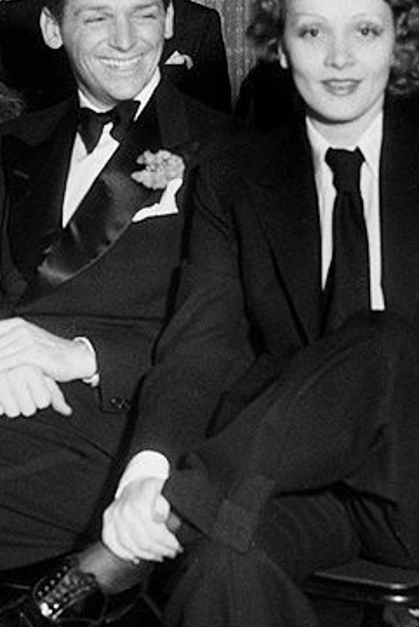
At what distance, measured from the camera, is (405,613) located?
2904mm

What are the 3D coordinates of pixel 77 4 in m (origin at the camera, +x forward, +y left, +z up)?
(3.52, 0.24, 0.56)

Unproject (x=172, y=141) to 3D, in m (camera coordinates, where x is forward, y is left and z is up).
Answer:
(3.45, 0.07, 0.30)

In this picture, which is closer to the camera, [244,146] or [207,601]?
[207,601]

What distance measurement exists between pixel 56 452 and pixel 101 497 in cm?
13

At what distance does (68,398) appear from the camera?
3.28 metres

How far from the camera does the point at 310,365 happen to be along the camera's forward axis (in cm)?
268

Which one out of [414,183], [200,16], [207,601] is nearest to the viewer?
[207,601]

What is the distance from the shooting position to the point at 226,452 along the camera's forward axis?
265 centimetres

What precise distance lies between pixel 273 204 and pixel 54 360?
457 millimetres

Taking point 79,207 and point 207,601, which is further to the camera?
point 79,207

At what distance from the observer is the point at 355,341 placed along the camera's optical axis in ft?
8.80

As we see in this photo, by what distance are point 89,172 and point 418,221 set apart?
2.40 ft

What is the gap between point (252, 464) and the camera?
104 inches

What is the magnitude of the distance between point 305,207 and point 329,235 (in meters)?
0.06

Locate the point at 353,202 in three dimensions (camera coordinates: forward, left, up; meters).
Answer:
(3.08, -0.23, 0.18)

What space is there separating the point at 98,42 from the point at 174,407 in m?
0.80

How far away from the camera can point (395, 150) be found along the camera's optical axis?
10.2 feet

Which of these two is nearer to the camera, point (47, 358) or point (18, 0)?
point (47, 358)

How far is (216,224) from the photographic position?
3197 millimetres

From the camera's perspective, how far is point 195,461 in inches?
105

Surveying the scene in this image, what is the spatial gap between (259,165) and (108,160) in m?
0.41

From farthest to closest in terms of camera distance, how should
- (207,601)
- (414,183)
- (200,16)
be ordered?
(200,16), (414,183), (207,601)
